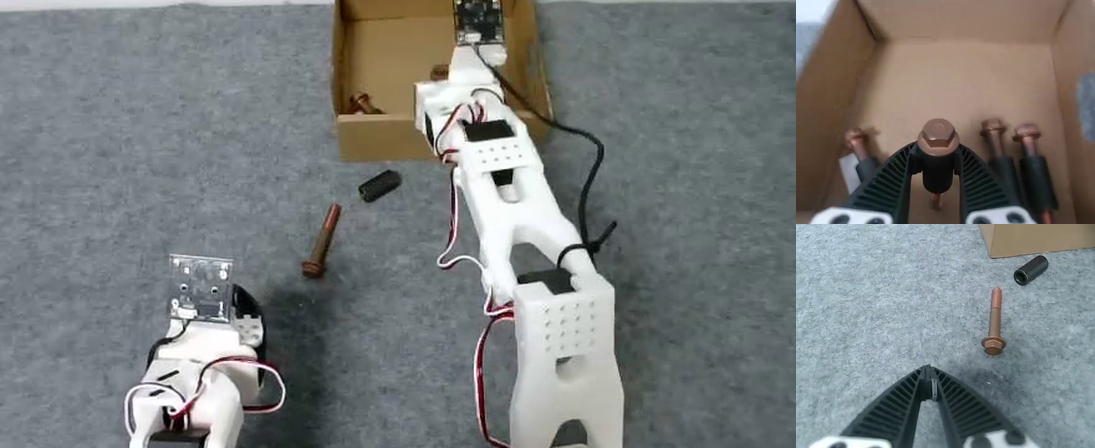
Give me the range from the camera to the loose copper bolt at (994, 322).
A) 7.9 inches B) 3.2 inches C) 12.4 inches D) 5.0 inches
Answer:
A
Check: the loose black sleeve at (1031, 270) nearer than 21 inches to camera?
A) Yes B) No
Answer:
A
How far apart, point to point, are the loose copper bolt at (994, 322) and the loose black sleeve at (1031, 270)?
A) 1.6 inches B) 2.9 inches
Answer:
B
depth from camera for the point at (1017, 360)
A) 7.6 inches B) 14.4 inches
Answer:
A
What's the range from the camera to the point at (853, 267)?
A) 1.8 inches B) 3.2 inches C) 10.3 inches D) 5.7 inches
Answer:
C
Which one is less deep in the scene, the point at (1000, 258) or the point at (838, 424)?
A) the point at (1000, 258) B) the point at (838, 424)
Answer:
B
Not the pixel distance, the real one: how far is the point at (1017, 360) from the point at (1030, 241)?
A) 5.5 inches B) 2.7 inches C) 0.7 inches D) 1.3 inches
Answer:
A
